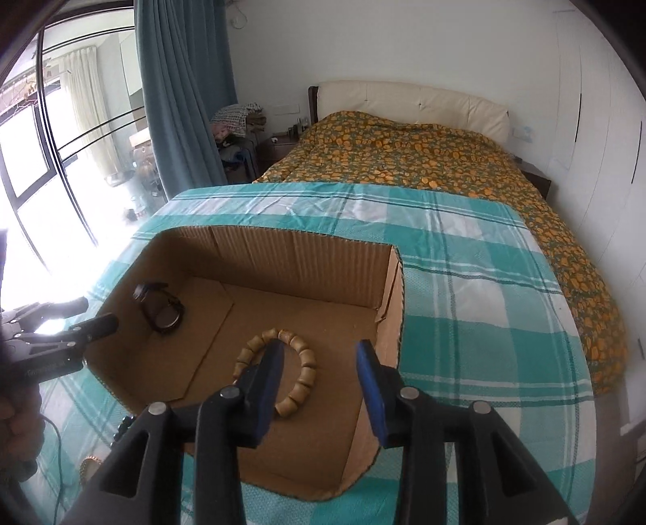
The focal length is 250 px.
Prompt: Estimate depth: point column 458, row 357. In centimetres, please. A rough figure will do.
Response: 22 centimetres.

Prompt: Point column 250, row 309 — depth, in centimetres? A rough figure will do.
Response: 28 centimetres.

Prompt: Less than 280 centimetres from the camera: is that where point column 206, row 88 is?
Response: Yes.

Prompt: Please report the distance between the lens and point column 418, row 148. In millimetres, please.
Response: 1450 millimetres.

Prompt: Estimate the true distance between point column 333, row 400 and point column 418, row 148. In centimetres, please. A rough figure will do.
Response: 175 centimetres.

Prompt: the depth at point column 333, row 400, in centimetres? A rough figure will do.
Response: 20 centimetres.

